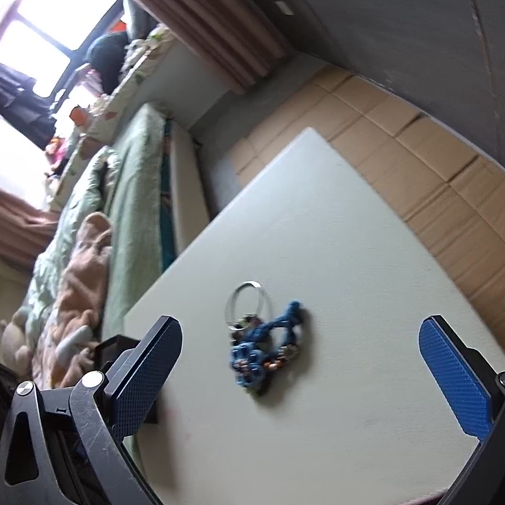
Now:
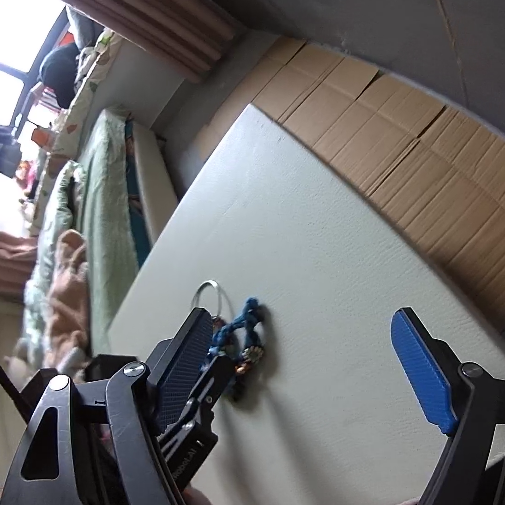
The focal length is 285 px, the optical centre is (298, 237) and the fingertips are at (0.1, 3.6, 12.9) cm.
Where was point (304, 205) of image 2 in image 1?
[355, 226]
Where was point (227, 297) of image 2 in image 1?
[268, 298]
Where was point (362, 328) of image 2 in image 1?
[393, 339]
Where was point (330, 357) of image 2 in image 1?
[362, 361]
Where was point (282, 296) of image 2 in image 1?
[322, 303]
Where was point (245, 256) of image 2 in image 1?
[292, 264]
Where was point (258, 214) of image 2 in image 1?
[309, 228]
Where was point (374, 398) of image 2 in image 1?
[396, 402]
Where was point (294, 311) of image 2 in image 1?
[332, 318]
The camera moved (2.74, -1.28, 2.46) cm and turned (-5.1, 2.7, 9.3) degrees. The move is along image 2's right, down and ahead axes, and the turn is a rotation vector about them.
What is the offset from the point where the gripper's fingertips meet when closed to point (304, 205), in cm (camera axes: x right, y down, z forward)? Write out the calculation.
In image 1: (355, 226)
Lens distortion: small
Without the rotation = (355, 226) rotated by (5.1, -2.7, -9.3) degrees = (337, 193)
Parallax in x = 337 - 304 = 33 px
Pixels from centre = 337 - 298 = 39 px
Depth = (focal length · move right - pixels from centre · move ahead) / parallax = (285 · 2.74 - 39 · 2.46) / 33 = (780.9 - 95.94) / 33 = 684.96 / 33 = 20.8 cm
Right of the camera = (x - centre x) · depth / focal length = (304 - 298) · 20.8 / 285 = 0.4 cm
Down from the camera = (y - centre y) · depth / focal length = (205 - 237) · 20.8 / 285 = -2.3 cm
Offset = (right, down, depth) - fingertips = (0.4, -2.3, 20.8) - (0.1, 3.6, 12.9) = (0.3, -5.9, 7.9) cm
Would the fingertips close on that exact spot? no
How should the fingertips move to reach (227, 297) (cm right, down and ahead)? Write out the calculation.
In image 1: (268, 298)
Lens distortion: small
Without the rotation = (268, 298) rotated by (5.1, -2.7, -9.3) degrees = (263, 277)
Parallax in x = 263 - 227 = 36 px
Pixels from centre = 263 - 298 = -35 px
Depth = (focal length · move right - pixels from centre · move ahead) / parallax = (285 · 2.74 - (-35) · 2.46) / 36 = (780.9 - (-86.1)) / 36 = 867 / 36 = 24.1 cm
Right of the camera ≈ -6.3 cm
Down from the camera ≈ 5.2 cm
Offset = (right, down, depth) - fingertips = (-6.3, 5.2, 24.1) - (0.1, 3.6, 12.9) = (-6.4, 1.6, 11.2) cm
Would the fingertips close on that exact spot? no
